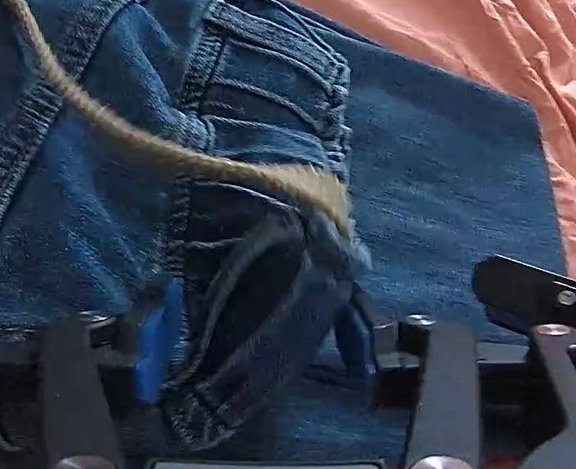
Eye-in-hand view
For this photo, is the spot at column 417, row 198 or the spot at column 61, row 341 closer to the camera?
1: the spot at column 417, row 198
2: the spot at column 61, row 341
2
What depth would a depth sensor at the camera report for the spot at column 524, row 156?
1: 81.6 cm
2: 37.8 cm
2
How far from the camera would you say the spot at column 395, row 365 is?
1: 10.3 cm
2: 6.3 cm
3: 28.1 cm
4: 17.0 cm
1
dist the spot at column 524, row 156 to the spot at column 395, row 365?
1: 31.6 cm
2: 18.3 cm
1
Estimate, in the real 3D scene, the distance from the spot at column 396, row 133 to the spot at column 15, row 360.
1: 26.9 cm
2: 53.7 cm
1
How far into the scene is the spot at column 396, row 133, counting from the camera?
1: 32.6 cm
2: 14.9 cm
1
